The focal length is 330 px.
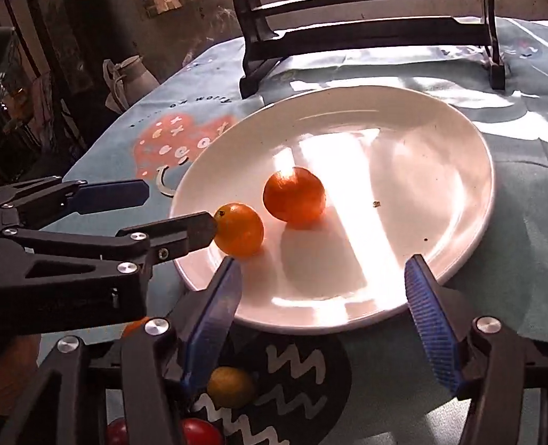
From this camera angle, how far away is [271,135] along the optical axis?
32.8cm

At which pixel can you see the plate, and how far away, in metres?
(423, 149), 0.253 metres

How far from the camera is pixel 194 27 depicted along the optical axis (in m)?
1.15

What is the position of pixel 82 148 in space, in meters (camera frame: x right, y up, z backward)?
(-1.259, 0.421, -1.833)

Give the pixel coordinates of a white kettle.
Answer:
(128, 79)

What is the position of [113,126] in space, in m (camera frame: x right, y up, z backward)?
(-0.292, 0.159, -0.517)

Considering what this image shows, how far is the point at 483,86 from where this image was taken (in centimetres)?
29.7

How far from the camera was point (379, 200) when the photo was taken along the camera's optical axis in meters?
0.24

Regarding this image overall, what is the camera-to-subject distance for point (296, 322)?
171 mm

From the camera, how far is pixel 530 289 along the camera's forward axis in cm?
15.0

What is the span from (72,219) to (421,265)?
0.41 meters

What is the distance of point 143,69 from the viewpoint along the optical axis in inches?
37.31

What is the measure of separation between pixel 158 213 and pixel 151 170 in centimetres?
8.1

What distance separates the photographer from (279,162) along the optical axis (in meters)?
0.31

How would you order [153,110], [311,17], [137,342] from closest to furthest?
[137,342] → [153,110] → [311,17]

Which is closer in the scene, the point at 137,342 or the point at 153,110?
the point at 137,342

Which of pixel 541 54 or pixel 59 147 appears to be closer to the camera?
pixel 541 54

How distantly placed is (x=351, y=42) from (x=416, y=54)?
9.6 centimetres

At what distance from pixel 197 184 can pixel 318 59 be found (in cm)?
29.5
